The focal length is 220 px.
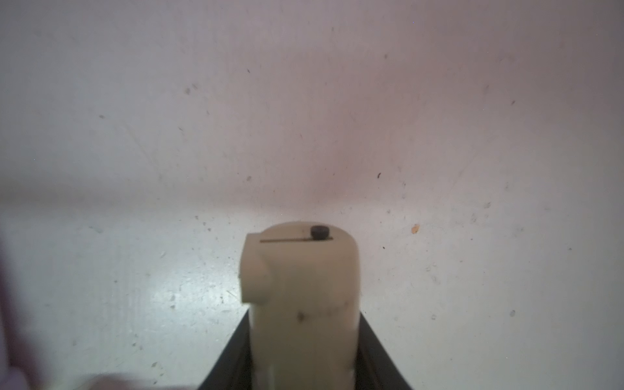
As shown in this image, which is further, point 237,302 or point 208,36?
point 237,302

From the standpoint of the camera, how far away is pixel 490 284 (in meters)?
0.18

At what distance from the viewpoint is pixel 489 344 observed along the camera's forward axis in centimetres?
19.4

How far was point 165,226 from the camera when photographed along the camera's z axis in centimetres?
14.2

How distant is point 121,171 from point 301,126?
11.5 centimetres

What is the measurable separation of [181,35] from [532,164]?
0.27 metres

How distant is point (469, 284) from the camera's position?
182mm

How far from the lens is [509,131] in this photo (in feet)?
0.55

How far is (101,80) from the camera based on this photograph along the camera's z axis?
127 millimetres

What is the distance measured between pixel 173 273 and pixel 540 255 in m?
0.29

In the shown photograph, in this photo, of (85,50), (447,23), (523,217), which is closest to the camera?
(85,50)

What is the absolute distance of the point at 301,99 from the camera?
0.14 metres

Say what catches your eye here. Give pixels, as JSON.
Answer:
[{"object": "pale green flashlight", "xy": [304, 296]}]

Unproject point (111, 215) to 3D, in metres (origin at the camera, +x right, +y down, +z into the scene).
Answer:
(-0.121, 0.012, 0.137)

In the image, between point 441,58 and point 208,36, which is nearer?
point 208,36

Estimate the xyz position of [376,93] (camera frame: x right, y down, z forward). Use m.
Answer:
(0.050, -0.065, 0.150)

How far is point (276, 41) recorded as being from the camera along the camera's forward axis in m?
0.14

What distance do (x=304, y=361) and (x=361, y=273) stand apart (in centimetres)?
10.8
